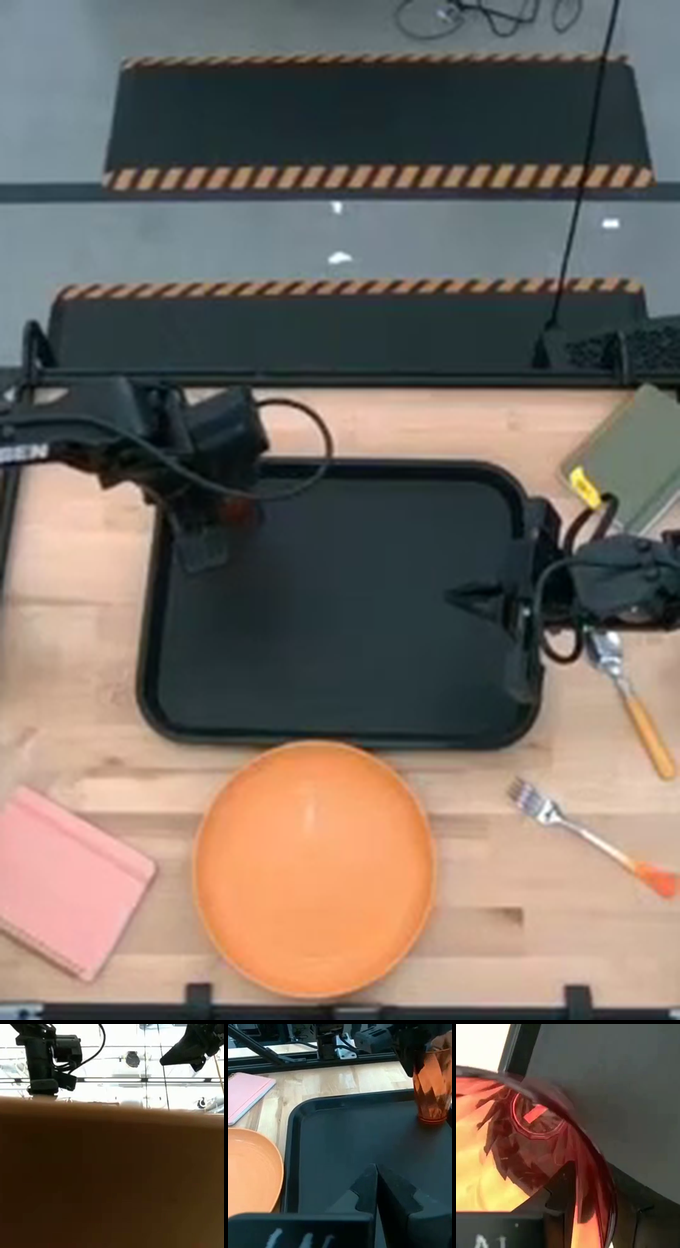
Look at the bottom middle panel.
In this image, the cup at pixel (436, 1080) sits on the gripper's right.
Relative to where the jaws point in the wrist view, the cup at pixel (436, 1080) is 2.5 centimetres up.
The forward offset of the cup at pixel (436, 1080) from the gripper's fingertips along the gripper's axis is 27.1 centimetres.
